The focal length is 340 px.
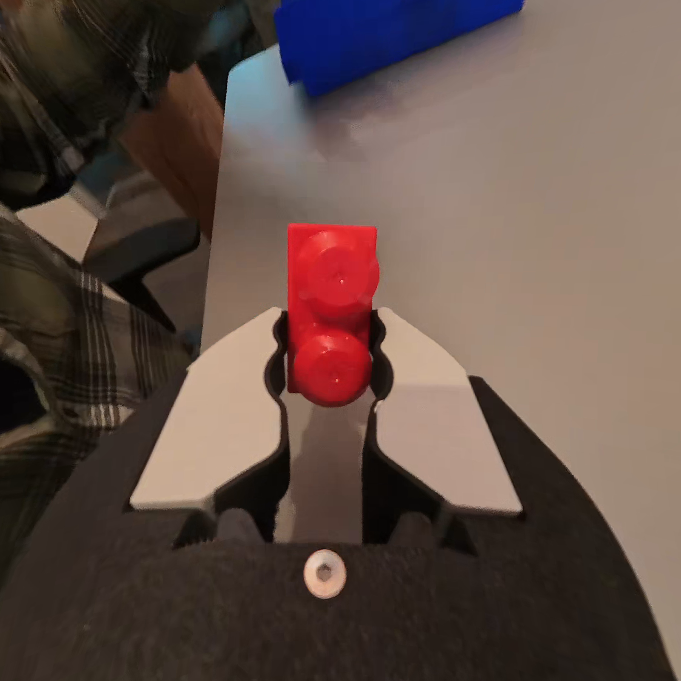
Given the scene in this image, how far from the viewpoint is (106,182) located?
7.745 feet

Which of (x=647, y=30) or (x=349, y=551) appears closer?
(x=349, y=551)

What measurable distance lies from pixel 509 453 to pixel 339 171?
1.175 feet

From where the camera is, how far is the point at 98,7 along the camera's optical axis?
10.98 inches

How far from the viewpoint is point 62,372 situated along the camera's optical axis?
0.25 m

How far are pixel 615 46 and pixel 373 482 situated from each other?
18.29 inches

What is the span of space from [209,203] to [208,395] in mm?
881

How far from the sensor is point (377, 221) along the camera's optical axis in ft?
1.03

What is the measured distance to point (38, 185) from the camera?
348 millimetres

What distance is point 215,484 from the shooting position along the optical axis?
0.06m

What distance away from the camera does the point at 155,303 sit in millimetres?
578

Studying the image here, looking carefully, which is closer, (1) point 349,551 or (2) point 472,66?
(1) point 349,551

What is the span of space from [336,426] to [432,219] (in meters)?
0.19

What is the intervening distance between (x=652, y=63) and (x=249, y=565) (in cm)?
46.2

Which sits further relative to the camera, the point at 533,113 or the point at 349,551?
the point at 533,113

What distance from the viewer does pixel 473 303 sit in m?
0.25

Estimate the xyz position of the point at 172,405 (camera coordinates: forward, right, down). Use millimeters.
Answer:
(80, -40, 16)

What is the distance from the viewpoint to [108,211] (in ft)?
7.01

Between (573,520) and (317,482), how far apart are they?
0.582ft

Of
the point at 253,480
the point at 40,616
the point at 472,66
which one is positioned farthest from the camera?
the point at 472,66

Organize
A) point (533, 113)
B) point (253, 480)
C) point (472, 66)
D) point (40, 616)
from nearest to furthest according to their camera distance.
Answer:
point (40, 616)
point (253, 480)
point (533, 113)
point (472, 66)

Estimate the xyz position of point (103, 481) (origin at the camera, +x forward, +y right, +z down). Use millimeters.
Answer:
(63, -45, 27)

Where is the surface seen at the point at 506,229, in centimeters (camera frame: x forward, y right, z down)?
(26.6, 12.7, -8.5)
